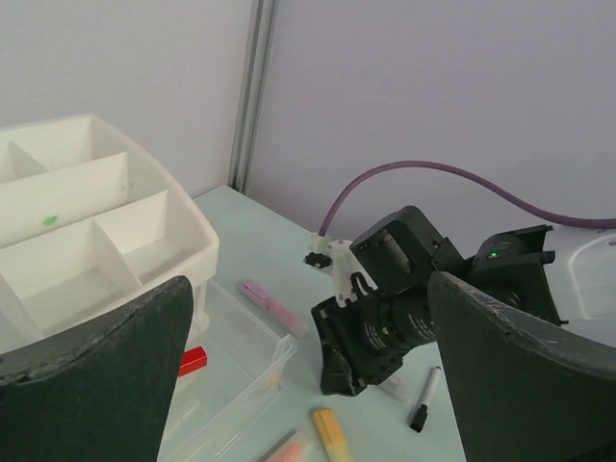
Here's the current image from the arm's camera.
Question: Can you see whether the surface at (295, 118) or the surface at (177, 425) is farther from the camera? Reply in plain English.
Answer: Out of the surface at (295, 118) and the surface at (177, 425), the one further from the camera is the surface at (295, 118).

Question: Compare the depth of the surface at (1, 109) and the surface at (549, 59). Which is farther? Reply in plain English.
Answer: When the surface at (1, 109) and the surface at (549, 59) are compared by camera distance, the farther is the surface at (549, 59).

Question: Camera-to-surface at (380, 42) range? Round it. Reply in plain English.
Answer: From the viewpoint of this photo, the surface at (380, 42) is 0.60 m away.

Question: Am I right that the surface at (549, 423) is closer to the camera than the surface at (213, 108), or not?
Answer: yes

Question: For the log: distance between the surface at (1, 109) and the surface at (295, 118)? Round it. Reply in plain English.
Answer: A string stretched from the surface at (1, 109) to the surface at (295, 118) would measure 0.43 m.

